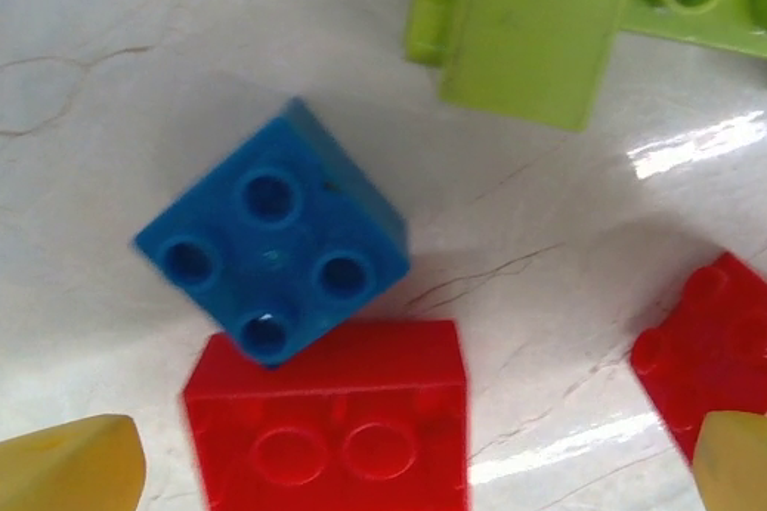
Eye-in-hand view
Considering only vertical motion in the image, which direction moves the gripper away from the blue brick near x=274, y=231?
[1] down
[2] up
[1]
On which side of the gripper's jaws does the blue brick near x=274, y=231 appear in the photo, left or right?
[1] left
[2] right
[1]
Is the red brick near x=331, y=423 inside the sphere of radius 1 inch centered on the gripper fingertips?
[1] No
[2] Yes
[2]
